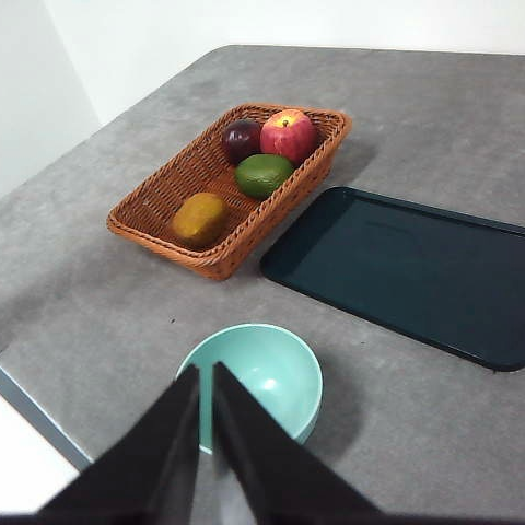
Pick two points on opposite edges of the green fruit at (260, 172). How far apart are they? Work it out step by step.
True size ≈ 6.1 cm
Opposite edges: (242, 192), (278, 155)
Size in the image = √((278 - 242)² + (192 - 155)²) = 52 px
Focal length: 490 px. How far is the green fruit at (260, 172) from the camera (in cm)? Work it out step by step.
Depth = focal length × true size / size in the image = 490 × 6.1 / 52 = 57.5 cm
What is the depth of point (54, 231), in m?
0.734
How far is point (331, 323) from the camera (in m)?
0.472
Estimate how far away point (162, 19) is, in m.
1.144
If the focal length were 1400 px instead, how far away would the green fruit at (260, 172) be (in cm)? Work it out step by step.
Depth = focal length × true size / size in the image = 1400 × 6.1 / 52 = 164.2 cm
